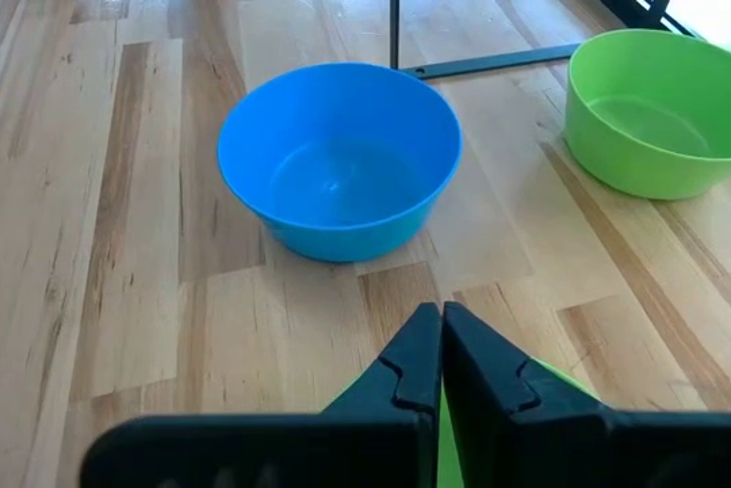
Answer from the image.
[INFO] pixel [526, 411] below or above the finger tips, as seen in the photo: below
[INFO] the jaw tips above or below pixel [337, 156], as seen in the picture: below
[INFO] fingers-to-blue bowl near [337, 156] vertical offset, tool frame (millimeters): up by 12
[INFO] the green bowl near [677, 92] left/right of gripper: right
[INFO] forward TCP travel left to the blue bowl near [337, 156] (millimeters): 176
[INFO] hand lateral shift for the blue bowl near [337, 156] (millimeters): left by 50
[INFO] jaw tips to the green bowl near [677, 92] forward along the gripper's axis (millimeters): 216
